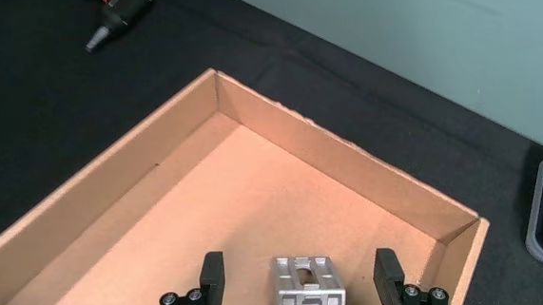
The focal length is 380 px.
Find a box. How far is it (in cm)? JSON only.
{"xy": [226, 172], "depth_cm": 26.1}
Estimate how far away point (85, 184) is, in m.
0.21
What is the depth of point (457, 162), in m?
0.28
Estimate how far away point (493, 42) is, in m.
0.53
